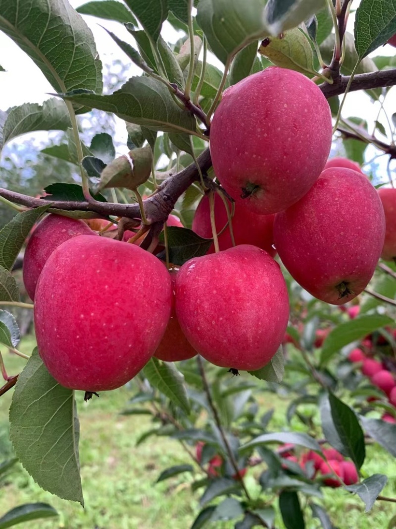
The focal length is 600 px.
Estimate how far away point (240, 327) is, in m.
0.220
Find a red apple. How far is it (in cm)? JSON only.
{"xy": [100, 311], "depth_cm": 21.2}
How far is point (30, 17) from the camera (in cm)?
21.1
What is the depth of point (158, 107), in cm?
21.5
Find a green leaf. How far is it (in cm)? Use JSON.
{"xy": [46, 431], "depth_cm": 24.3}
